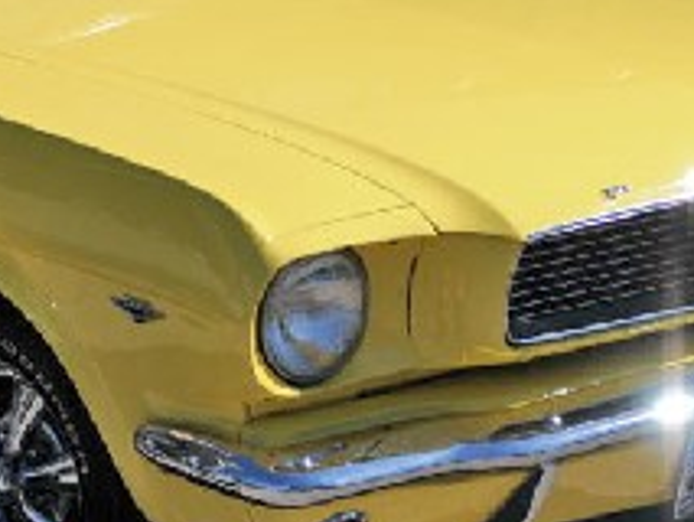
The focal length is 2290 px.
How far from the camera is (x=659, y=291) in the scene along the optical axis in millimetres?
3715

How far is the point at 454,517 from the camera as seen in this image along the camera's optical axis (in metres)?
3.53

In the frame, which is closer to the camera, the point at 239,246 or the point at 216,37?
the point at 239,246

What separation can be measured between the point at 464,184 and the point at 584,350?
1.27 ft

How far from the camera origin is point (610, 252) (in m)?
3.62

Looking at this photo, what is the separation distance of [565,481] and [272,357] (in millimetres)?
529

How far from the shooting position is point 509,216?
343cm

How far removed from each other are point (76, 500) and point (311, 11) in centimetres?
110

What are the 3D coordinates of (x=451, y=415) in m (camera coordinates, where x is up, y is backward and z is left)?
(-0.23, -3.49, -0.16)

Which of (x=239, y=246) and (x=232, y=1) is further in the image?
(x=232, y=1)

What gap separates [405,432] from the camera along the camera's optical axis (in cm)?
345

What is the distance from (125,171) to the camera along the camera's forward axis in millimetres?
3462

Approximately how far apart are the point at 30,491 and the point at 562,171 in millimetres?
1073

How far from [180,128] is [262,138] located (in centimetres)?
14

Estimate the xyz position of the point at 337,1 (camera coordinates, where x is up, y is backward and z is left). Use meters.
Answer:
(0.50, -4.46, 0.02)

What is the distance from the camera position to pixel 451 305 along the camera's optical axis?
11.4 ft

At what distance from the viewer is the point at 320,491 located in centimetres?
335

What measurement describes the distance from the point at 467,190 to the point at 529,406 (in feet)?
1.15

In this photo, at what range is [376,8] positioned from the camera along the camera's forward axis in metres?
4.42

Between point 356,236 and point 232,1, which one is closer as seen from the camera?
point 356,236

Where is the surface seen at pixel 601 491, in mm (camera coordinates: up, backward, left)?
(-357, -3647, -393)
